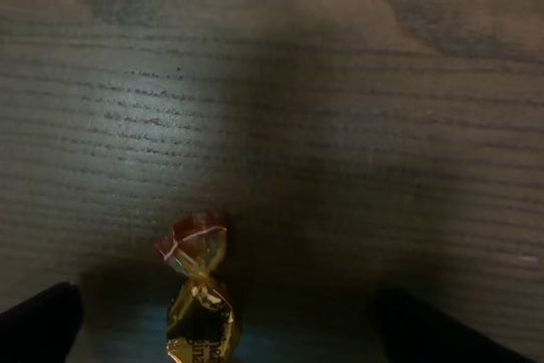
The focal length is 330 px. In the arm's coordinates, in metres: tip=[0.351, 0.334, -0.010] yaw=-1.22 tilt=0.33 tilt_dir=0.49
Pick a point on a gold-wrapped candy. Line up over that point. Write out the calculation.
Gold-wrapped candy: at (205, 331)
Where the gripper would land: (231, 286)
Gap right in the image: about -0.007 m
Gap up in the image: about -0.006 m
Image right, in the arm's axes = (cos(yaw), sin(yaw)) = (cos(-1.22), sin(-1.22)) = (0.344, -0.939)
Image up, in the arm's axes = (-sin(yaw), cos(yaw)) = (0.939, 0.344)
Move = gap right * image right + gap up * image up = -0.007 * (0.344, -0.939) + (-0.006) * (0.939, 0.344) = (-0.008, 0.005) m
Target = tip + move = (0.351, 0.334) + (-0.008, 0.005) = (0.343, 0.339) m
Length of the move = sqrt((-0.008)^2 + 0.005^2) = 0.009 m
Already lined up (within 0.02 m)? 0.009 < 0.02, so yes
